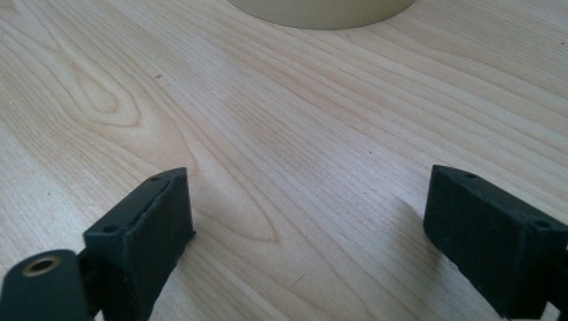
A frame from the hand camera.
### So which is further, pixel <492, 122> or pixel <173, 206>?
pixel <492, 122>

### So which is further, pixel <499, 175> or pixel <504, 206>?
pixel <499, 175>

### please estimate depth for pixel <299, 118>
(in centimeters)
12.4

